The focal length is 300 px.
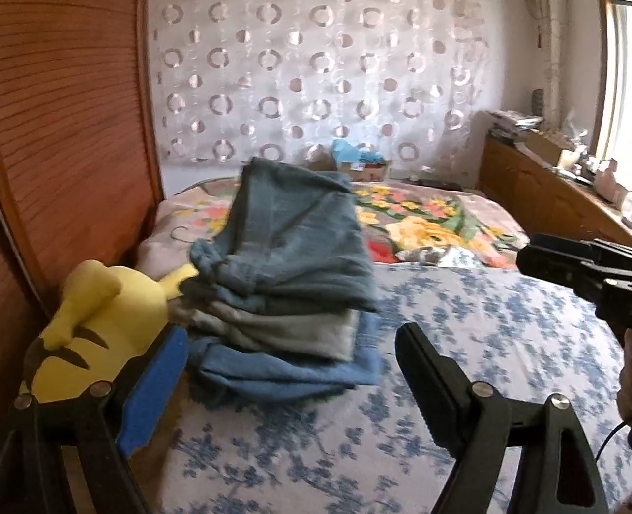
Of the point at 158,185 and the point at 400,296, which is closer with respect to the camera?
the point at 400,296

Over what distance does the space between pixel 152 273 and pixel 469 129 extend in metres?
2.076

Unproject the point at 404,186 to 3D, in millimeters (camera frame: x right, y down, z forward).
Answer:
(406, -315, 1325)

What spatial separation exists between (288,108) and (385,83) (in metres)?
0.634

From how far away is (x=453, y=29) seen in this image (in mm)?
1407

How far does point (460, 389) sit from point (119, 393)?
0.306 ft

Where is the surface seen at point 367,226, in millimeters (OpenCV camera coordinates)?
(178, -103, 1036)

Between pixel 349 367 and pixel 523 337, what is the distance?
278mm

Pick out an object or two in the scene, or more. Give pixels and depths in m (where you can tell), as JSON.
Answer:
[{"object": "wooden dresser", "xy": [555, 199]}, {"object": "ribbed wooden wardrobe", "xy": [28, 165]}, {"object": "yellow plush toy", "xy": [102, 327], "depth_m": 0.377}]

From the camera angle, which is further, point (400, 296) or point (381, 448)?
point (400, 296)

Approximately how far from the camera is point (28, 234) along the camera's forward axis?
39.1 cm

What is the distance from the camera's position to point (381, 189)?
1.289m

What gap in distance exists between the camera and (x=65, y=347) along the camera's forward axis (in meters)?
0.312

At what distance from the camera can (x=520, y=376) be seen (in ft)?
0.938

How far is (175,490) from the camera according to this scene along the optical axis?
0.175m

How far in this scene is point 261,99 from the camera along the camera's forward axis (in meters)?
1.666

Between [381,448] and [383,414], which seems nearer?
[381,448]

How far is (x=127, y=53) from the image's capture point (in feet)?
2.150
